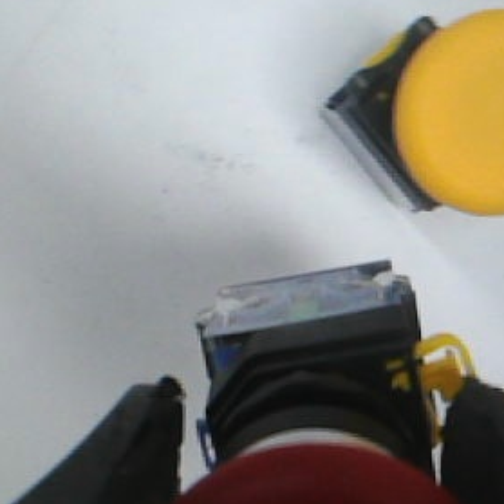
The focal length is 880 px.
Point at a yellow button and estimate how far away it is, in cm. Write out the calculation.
Position in the image: (497, 93)
Opposite edges: (494, 9), (494, 214)
Size in the image = 214 - 9 = 205 px
Actual size ≈ 3.6 cm
Depth = focal length * actual size / size in the image = 880 * 3.6 / 205 = 15.5 cm
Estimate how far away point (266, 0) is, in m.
0.22
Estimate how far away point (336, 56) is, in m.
0.23
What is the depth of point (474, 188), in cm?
15.9
